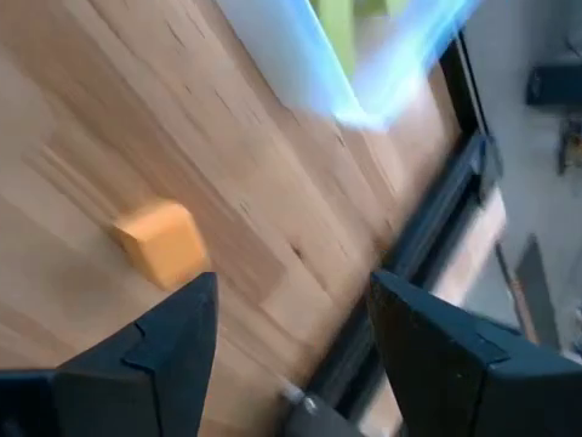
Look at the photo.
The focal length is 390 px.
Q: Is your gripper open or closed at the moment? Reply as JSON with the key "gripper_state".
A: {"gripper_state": "open"}
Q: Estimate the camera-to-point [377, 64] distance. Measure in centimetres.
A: About 26.9 cm.
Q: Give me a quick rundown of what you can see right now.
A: I'm looking down at a wooden surface with a small block on it, and my two gripper fingers show at the bottom of the view. A pale, translucent container with something green in it is near the top. On the right, past a dark edge, there is a blurry grey area with some dark objects.
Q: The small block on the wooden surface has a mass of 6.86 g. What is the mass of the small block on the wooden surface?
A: The small block has a mass of 6.86 g.
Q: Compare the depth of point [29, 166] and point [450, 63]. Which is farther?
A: Point [450, 63].
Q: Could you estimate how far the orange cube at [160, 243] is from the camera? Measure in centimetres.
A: About 18.4 cm.
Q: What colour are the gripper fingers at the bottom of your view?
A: Your gripper fingers are a very dark grey, close to black.
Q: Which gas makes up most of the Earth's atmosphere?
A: Nitrogen
